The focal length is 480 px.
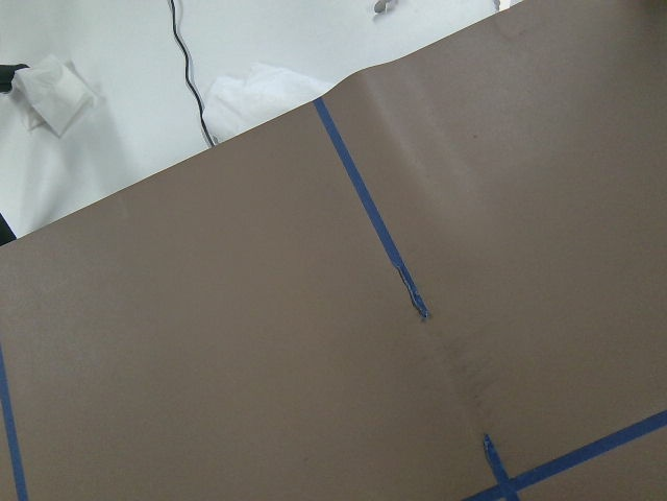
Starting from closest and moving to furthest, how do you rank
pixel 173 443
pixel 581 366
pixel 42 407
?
pixel 581 366, pixel 173 443, pixel 42 407

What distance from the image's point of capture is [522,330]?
413 millimetres

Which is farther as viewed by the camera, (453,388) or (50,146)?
(50,146)

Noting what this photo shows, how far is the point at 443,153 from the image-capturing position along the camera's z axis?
0.471 meters

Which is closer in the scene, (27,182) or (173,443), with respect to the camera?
(173,443)

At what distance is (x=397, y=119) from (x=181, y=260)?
259 millimetres

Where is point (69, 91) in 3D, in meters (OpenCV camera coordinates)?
(-0.372, -0.228, 0.680)

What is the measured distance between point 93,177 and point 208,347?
1.091ft

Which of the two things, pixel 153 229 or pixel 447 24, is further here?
pixel 447 24

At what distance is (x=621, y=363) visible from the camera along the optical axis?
1.291 ft

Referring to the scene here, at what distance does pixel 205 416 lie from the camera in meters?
0.440

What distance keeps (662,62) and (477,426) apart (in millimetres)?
382

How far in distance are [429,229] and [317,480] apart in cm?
24.2

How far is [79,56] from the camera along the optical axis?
721 millimetres

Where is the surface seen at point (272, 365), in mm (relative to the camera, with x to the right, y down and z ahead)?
(-56, 103, 443)

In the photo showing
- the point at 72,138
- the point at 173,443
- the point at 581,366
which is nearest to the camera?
the point at 581,366

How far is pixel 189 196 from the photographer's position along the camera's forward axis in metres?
0.506

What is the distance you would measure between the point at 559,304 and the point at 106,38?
716 millimetres

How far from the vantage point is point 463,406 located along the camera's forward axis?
0.405 metres

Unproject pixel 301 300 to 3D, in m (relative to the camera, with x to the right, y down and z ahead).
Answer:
(-0.030, 0.044, 0.455)

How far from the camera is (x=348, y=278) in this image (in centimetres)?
45.2

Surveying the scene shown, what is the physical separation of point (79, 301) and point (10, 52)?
1.652ft

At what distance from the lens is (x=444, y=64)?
49.8cm
